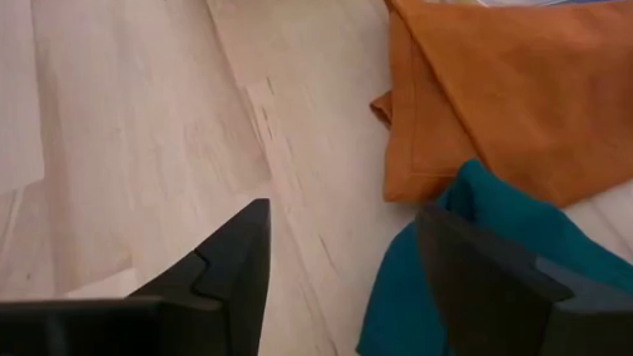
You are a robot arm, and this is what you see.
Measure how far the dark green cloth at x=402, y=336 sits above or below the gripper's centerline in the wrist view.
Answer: 8.9 cm down in the wrist view.
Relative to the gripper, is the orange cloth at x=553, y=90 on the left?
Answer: no
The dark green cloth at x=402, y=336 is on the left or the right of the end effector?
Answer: For the dark green cloth at x=402, y=336, it's right.
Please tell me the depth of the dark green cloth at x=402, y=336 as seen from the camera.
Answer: It's about 18.6 cm away.
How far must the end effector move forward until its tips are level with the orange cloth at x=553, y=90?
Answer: Roughly 10.5 cm.
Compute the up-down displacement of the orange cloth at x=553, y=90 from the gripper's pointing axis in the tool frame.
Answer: Estimate: 1.2 cm up.
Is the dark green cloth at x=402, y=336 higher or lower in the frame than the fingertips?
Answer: The dark green cloth at x=402, y=336 is lower in the frame.
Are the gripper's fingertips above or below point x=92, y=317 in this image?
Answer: In the image, the gripper's fingertips are above point x=92, y=317.
